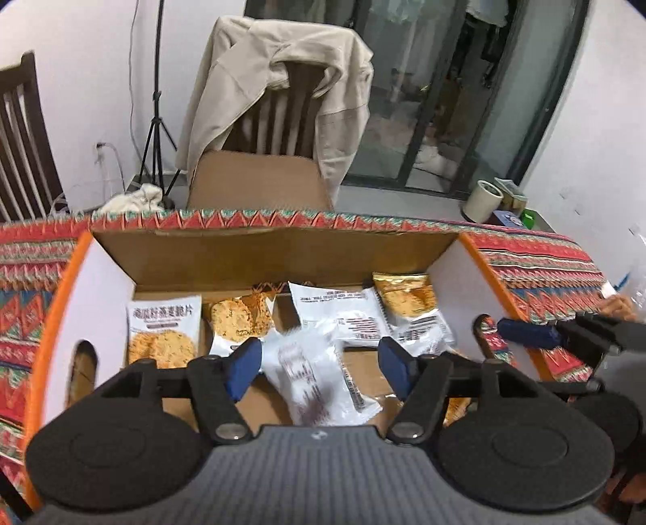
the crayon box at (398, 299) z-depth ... crayon box not visible
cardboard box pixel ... (259, 250)
